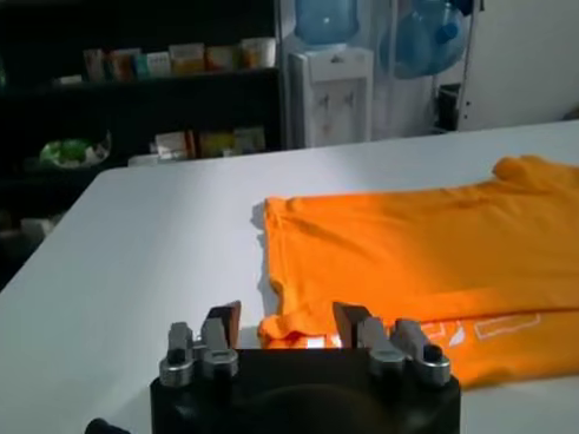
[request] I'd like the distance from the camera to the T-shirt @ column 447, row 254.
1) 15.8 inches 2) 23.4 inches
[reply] 1) 15.8 inches
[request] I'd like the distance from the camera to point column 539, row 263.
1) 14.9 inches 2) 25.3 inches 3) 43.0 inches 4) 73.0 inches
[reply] 1) 14.9 inches
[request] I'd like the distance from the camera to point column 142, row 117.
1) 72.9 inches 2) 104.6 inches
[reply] 1) 72.9 inches
